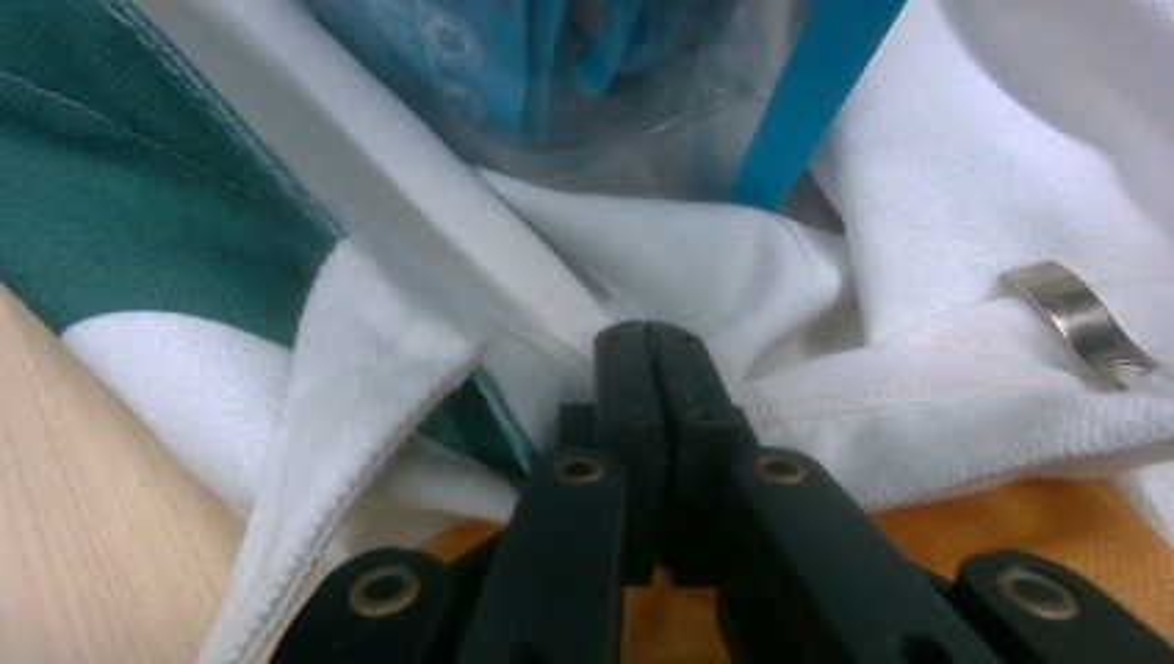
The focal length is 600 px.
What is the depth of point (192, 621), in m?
0.111
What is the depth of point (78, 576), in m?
0.113
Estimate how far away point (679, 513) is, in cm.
7.9
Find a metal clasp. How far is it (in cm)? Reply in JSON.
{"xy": [1084, 322], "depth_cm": 14.0}
